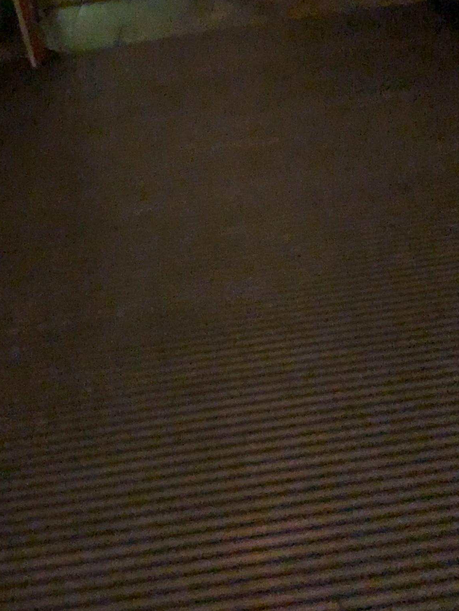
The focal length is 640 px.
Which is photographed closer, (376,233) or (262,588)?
(262,588)

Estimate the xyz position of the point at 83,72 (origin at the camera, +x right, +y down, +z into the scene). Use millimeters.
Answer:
(-953, -1527, 4119)

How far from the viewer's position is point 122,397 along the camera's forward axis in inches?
72.7

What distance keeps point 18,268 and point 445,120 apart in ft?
6.65

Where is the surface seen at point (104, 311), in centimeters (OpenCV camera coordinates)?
(-42, 2, 215)

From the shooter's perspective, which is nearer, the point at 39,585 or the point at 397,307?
the point at 39,585

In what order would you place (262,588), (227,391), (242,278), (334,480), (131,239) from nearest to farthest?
(262,588) → (334,480) → (227,391) → (242,278) → (131,239)

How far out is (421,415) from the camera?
1676mm

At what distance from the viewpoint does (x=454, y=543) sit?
4.63 ft

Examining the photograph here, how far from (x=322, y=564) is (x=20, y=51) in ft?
14.4

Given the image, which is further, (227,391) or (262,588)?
(227,391)

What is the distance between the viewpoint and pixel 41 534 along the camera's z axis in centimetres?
154

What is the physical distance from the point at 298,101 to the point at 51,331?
193 centimetres

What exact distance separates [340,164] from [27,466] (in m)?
1.78

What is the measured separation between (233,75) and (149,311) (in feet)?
7.01

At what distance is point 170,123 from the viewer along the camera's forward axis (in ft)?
10.8

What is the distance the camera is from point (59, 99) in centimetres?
378

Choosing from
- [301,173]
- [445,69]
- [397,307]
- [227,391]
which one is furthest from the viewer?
[445,69]

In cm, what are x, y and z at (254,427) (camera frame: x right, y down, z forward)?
(6, 32, 171)

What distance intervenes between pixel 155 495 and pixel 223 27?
3.79 meters

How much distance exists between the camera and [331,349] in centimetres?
190

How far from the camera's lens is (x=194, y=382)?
6.11ft

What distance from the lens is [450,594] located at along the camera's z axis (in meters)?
1.33
